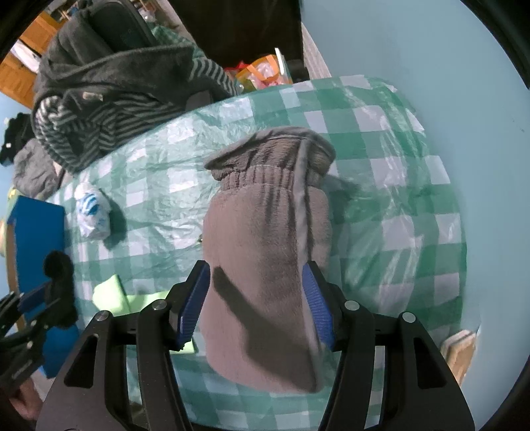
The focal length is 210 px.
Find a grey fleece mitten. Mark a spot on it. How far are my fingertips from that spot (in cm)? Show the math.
Where the fingertips would meet: at (258, 271), depth ≈ 12.9 cm
Grey fleece mitten: at (265, 220), depth ≈ 12.1 cm
Ahead = object depth − fingertip depth = 12.1 − 12.9 = -0.8 cm
Right of the fingertips ≈ 0.4 cm
Down from the fingertips ≈ -3.3 cm
Distance = √(ahead² + right² + down²) = √((-0.8)² + 0.4² + (-3.3)²) = 3.4 cm
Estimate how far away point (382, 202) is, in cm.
15.4
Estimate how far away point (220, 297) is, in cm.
12.6
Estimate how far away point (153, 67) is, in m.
0.254
